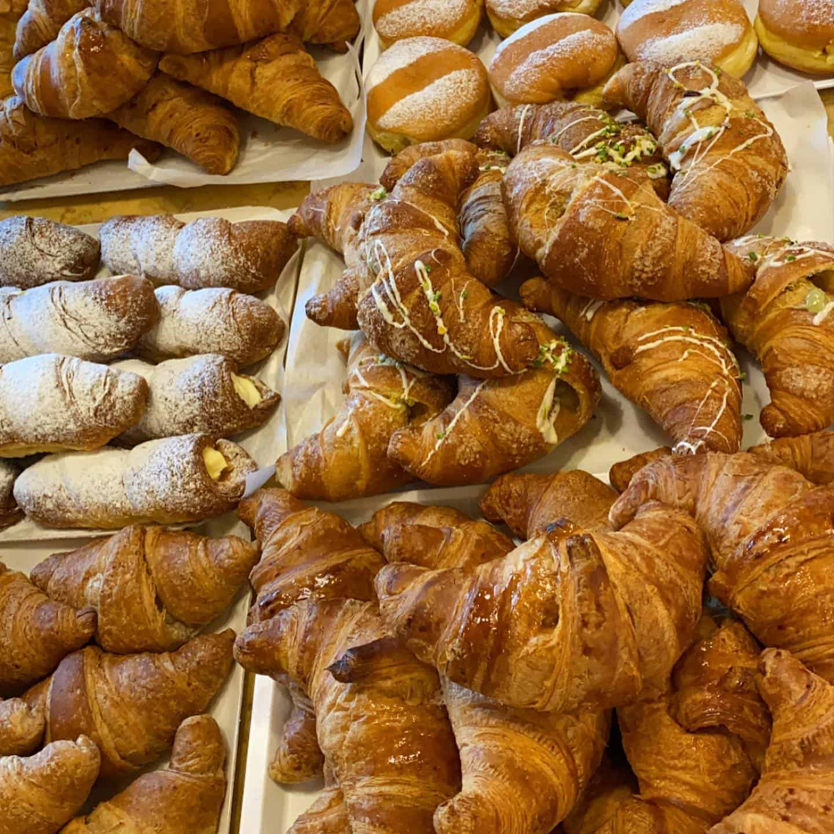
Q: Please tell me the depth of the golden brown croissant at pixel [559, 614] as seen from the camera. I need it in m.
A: The camera is 0.534 m from the golden brown croissant at pixel [559, 614].
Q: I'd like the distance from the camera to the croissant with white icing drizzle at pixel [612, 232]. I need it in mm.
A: Close to 670 mm.
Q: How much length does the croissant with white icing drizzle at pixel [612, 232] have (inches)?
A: 5.7 in or so.
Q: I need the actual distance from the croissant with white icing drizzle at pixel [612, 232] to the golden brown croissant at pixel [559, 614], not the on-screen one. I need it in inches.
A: ~9.3 in
